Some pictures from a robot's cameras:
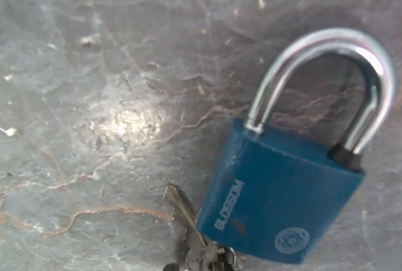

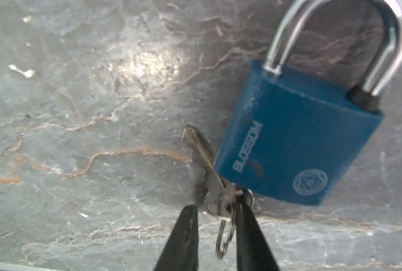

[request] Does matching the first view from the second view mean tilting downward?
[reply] No.
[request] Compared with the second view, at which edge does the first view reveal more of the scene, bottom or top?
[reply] Top.
